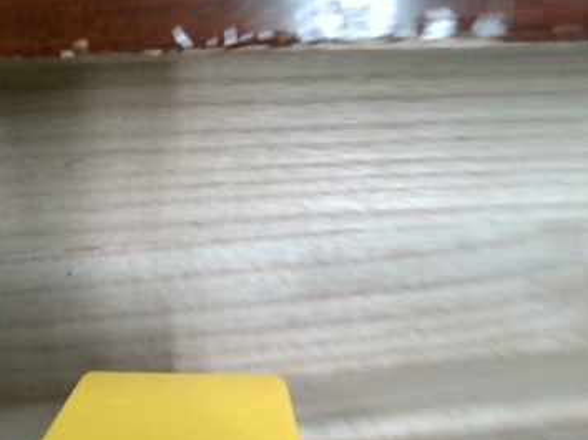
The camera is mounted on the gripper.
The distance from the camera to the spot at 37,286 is 0.220m.
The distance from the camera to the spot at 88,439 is 0.122m.
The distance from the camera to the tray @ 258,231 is 0.234m.
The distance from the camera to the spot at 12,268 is 0.217m.
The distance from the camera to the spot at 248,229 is 0.233m.
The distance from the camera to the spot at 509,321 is 0.261m.
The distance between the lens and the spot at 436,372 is 0.250m.
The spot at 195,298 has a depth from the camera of 0.232m.
